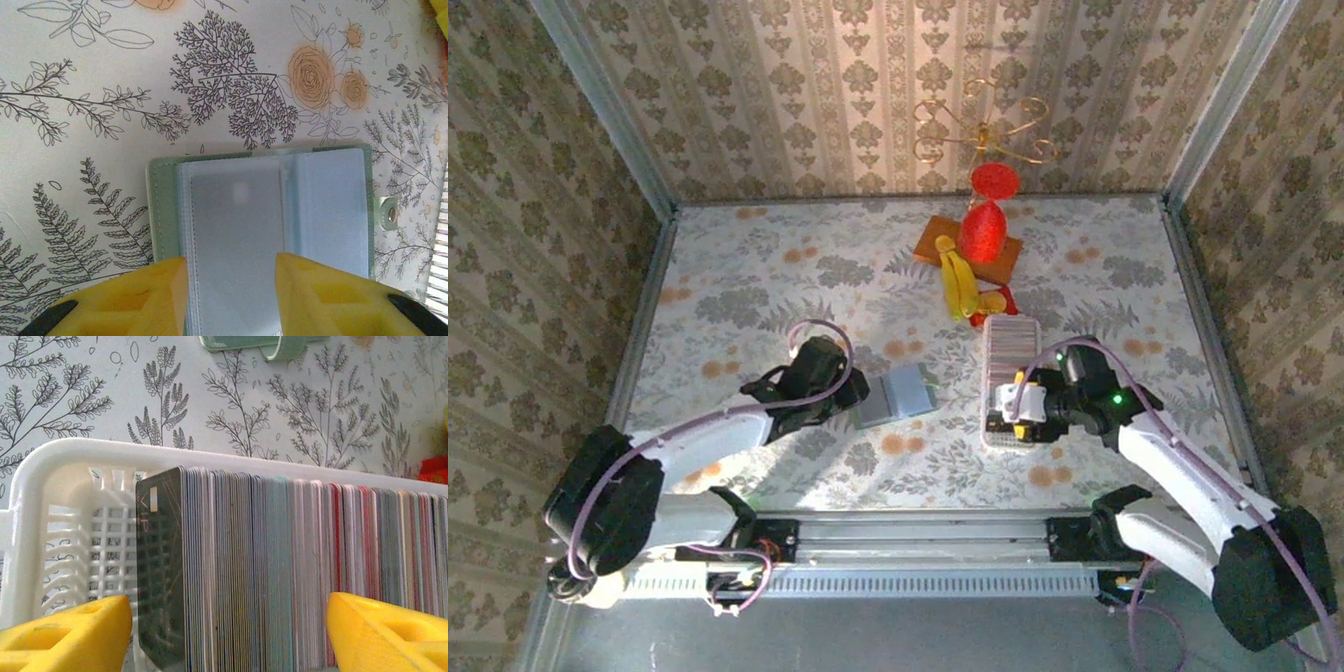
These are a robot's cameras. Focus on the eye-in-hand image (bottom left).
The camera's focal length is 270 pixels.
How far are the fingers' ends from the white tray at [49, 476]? Estimated at 3.2 in.
